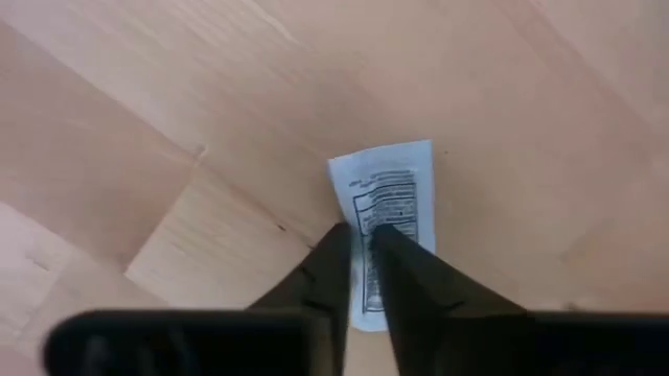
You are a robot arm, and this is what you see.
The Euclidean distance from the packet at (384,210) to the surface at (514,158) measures 1.7 inches.
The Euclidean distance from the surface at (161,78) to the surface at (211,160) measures 1.0 inches.
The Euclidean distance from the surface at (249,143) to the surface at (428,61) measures 2.2 inches.
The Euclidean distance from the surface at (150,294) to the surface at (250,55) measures 3.1 inches.
